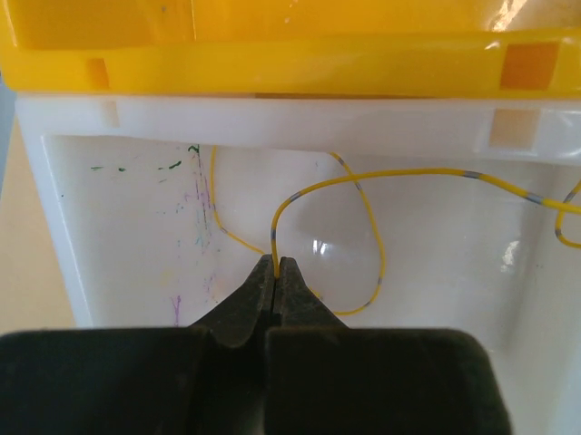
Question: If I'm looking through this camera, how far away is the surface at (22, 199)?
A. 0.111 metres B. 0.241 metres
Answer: B. 0.241 metres

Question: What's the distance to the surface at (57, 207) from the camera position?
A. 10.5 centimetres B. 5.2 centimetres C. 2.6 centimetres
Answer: A. 10.5 centimetres

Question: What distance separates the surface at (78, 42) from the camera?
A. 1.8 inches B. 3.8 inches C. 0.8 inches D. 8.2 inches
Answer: B. 3.8 inches

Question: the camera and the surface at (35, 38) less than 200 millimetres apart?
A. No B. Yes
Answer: B. Yes

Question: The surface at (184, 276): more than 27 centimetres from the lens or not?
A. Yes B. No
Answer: B. No

